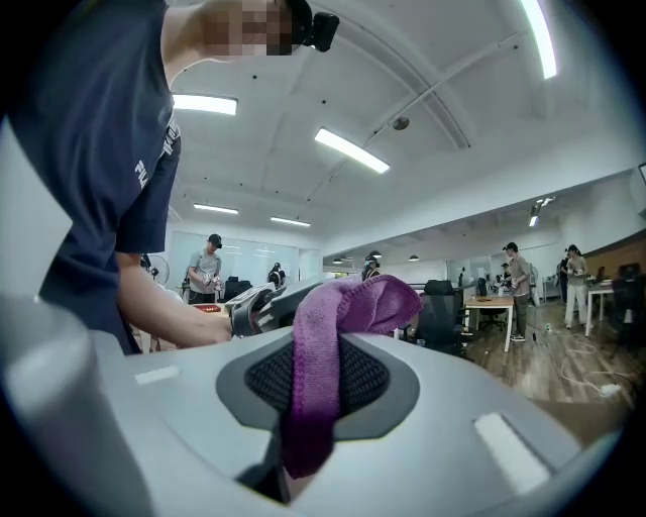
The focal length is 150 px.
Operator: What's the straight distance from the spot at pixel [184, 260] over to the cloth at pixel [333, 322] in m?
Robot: Best guess: 5.72 meters.
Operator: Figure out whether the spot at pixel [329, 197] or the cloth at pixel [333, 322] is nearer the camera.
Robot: The cloth at pixel [333, 322] is in front.
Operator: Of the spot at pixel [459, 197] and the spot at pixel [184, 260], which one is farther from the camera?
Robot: Probably the spot at pixel [184, 260].
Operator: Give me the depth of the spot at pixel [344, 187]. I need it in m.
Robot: Its depth is about 4.01 meters.
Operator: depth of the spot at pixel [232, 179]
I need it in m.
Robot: The depth is 3.54 meters.
